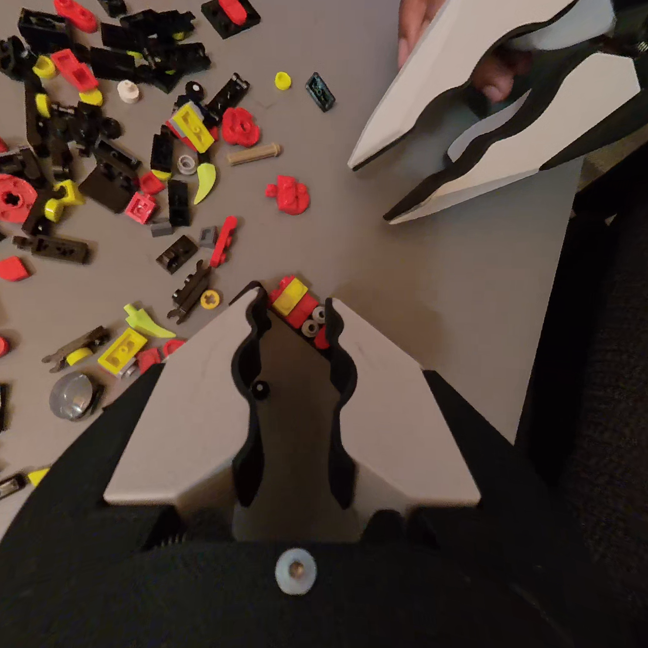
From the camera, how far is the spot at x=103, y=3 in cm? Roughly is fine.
15 cm
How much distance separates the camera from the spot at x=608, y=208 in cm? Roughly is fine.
37 cm
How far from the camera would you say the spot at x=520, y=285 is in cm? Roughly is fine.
22 cm
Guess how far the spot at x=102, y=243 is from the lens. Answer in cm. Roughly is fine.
13 cm
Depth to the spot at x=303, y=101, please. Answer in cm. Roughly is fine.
18 cm
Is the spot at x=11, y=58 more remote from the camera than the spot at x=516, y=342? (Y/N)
N
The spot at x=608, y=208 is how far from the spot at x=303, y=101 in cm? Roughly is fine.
34 cm
